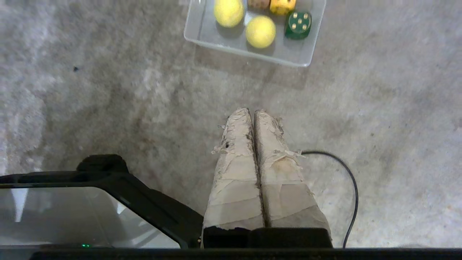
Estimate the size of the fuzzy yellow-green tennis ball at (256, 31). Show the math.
Actual size: about 6.2 cm
Edge pixels: (245, 31), (275, 31)
Size in pixels = 275 - 245 = 30 px
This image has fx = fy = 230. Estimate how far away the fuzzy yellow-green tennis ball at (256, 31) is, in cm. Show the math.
Depth = focal length * actual size / size in pixels = 230 * 6.2 / 30 = 47.5 cm
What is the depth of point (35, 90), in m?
0.583
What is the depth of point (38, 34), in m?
0.567
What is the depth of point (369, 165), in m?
0.557
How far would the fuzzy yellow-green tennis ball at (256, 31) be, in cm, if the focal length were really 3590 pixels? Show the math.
Depth = focal length * actual size / size in pixels = 3590 * 6.2 / 30 = 741.9 cm
